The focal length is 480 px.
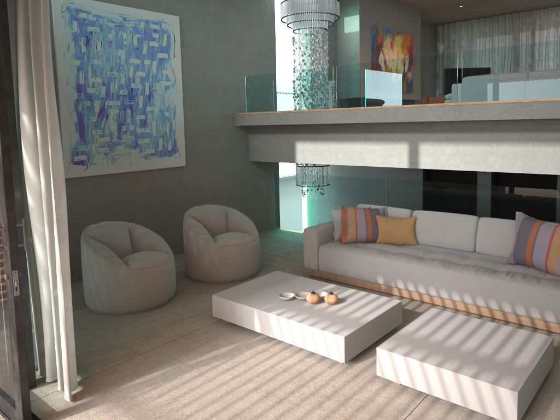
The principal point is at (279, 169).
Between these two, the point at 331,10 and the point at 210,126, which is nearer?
the point at 210,126

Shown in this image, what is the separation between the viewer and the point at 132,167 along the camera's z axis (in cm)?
614

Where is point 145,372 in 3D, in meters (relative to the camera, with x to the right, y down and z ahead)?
(-0.99, 1.49, 3.55)

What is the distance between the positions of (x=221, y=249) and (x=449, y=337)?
2.75m

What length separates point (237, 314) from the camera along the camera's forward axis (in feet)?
13.8

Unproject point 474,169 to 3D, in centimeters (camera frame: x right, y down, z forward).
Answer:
(221, 0, 547)

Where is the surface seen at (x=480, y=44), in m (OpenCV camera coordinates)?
(5.04, -3.16, 12.16)

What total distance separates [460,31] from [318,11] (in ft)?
21.0

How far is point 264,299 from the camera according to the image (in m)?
4.28

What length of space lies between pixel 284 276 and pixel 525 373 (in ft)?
7.97

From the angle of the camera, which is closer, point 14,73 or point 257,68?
point 14,73

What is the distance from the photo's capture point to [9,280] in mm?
2804

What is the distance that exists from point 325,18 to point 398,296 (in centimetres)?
484

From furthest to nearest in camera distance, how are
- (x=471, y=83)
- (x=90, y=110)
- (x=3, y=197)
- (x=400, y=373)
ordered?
(x=90, y=110) → (x=471, y=83) → (x=400, y=373) → (x=3, y=197)

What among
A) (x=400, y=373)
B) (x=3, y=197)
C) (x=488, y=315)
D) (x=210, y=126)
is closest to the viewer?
(x=3, y=197)

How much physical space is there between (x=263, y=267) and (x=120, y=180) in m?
2.09

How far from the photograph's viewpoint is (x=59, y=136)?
315 centimetres

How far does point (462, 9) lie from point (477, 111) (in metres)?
7.06

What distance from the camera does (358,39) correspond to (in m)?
9.19

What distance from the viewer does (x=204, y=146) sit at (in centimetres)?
707

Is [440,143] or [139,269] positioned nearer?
[139,269]

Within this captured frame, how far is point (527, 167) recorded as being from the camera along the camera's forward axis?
16.8 feet

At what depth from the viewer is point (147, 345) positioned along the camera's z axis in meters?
3.98
